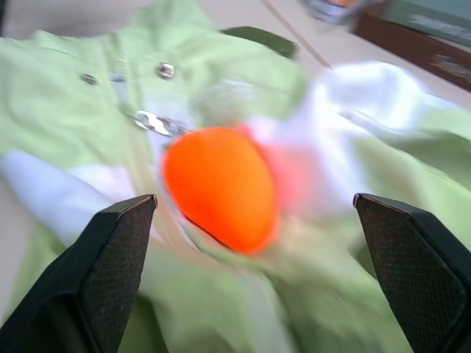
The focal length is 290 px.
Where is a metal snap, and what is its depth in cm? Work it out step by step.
Location: (165, 70)
Edge pixels: (156, 70), (174, 70)
Size in pixels = 174 - 156 = 18 px
Actual size ~ 1.5 cm
Distance from the camera = focal length * actual size / size in pixels = 290 * 1.5 / 18 = 24.2 cm
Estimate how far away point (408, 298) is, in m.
0.07
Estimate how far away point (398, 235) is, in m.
0.08
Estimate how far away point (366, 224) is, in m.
0.10
